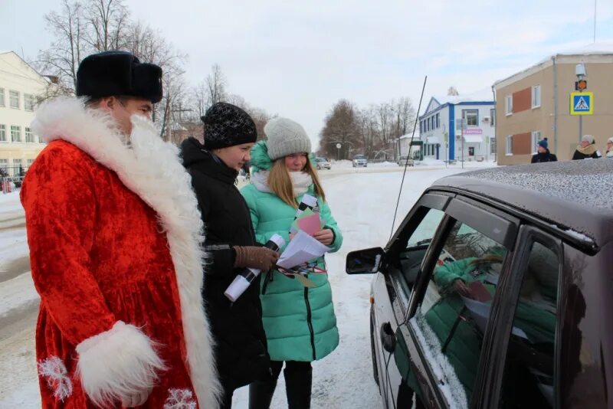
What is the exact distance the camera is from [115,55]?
58.4 inches

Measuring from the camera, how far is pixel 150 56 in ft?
84.7

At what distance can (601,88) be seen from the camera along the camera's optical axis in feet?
86.3

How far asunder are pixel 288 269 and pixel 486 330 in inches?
43.4

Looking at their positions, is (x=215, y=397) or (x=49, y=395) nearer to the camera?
(x=49, y=395)

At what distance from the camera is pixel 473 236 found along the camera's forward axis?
166cm

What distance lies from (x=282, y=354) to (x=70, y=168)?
4.87 ft

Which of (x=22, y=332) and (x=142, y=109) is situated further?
(x=22, y=332)

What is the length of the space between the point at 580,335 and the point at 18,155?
4935 cm

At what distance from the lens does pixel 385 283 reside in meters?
2.57

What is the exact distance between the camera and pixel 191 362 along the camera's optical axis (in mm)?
1563

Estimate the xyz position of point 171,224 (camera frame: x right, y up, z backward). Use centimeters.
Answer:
(-45, -7, -150)

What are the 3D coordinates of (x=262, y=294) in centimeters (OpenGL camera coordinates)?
(-23, -48, -241)

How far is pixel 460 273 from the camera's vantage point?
5.87 feet

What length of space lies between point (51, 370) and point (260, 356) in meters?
0.90

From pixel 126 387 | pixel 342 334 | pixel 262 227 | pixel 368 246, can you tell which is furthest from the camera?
pixel 368 246

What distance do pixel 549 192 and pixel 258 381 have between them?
168 centimetres

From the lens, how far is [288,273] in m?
2.21

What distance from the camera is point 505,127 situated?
33094 millimetres

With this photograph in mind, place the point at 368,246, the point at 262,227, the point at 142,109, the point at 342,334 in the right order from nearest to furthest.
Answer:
the point at 142,109 < the point at 262,227 < the point at 342,334 < the point at 368,246

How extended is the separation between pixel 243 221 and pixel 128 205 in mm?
745

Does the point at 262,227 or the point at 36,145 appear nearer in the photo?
the point at 262,227

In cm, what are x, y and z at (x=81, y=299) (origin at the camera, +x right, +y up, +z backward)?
(-60, -25, -121)
